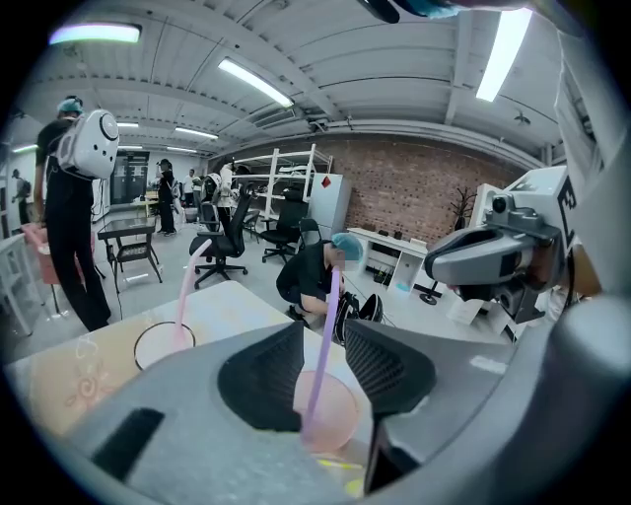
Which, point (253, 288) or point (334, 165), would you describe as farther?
point (334, 165)

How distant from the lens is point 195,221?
3748mm

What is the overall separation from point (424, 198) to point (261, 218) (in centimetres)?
337.7

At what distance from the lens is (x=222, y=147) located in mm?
4587

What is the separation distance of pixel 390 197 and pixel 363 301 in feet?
6.118

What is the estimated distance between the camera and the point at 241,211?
58.74 inches

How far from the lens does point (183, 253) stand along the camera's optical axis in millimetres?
1912

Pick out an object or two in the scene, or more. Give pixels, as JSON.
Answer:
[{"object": "pinkish cup", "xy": [330, 408]}, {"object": "pink straw", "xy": [187, 287]}, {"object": "purple straw", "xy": [326, 335]}]

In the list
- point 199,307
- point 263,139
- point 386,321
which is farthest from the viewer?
point 263,139

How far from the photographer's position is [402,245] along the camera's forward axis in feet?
6.875

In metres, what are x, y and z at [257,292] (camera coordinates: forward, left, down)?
(1.602, 0.728, 0.476)

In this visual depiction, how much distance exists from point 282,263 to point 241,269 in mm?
672

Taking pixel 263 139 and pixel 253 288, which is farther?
pixel 263 139

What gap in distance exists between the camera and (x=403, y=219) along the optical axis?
2438mm

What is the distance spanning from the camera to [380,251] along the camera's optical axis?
2.664 m

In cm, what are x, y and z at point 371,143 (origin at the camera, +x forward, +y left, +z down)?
(243.1, -95.1, -206.2)

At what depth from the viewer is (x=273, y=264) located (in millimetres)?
2299

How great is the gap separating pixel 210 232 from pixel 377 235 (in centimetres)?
232.9
